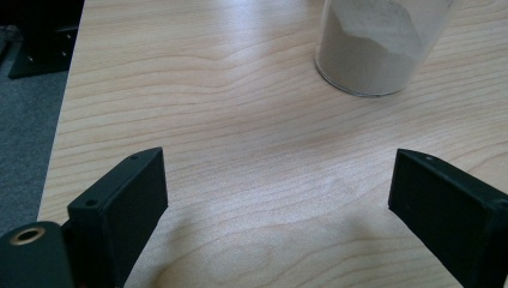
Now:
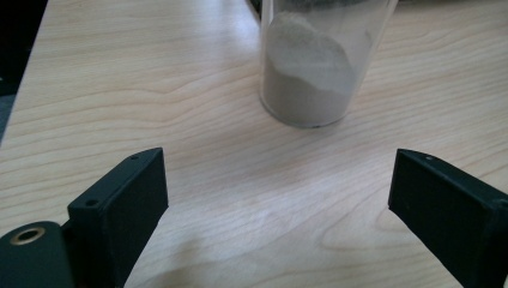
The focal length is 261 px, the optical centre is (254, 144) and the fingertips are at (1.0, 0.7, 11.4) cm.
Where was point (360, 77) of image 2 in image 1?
[429, 44]
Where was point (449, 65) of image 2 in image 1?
out of view
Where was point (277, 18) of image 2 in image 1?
out of view
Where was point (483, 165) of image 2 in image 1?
out of view
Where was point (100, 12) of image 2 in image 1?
out of view
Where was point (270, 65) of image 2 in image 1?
[334, 24]
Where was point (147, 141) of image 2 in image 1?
[203, 105]
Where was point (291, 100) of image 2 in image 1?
[352, 66]
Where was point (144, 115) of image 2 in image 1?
[197, 81]
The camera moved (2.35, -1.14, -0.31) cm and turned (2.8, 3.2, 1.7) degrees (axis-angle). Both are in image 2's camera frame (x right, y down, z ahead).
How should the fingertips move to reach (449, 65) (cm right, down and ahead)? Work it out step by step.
Match in image 1: out of view, so can't triangulate
Estimated depth ≈ 19.4 cm
Right of the camera ≈ 14.7 cm
Down from the camera ≈ -5.9 cm
From the fingertips = (right, down, depth) - fingertips = (14.7, -5.9, 19.4) - (1.0, 0.7, 11.4) = (13.7, -6.6, 8.0) cm
Would the fingertips close on that exact spot? no
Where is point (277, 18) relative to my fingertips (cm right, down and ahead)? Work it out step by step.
Match in image 1: out of view, so can't triangulate
Estimated depth ≈ 12.0 cm
Right of the camera = (x - centre x) · depth / focal length = (277 - 254) · 12.0 / 261 = 1.1 cm
Down from the camera = (y - centre y) · depth / focal length = (18 - 144) · 12.0 / 261 = -5.8 cm
From the fingertips = (right, down, depth) - fingertips = (1.1, -5.8, 12.0) - (1.0, 0.7, 11.4) = (0.1, -6.5, 0.6) cm
Would the fingertips close on that exact spot? no
